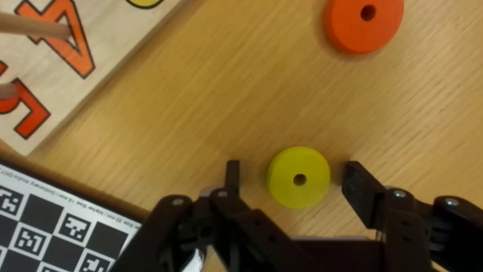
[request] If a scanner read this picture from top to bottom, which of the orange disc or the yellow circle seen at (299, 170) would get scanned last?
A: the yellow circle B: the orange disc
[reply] A
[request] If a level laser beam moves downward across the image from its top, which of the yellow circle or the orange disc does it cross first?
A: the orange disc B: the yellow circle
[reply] A
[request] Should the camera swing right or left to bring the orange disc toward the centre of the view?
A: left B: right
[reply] B
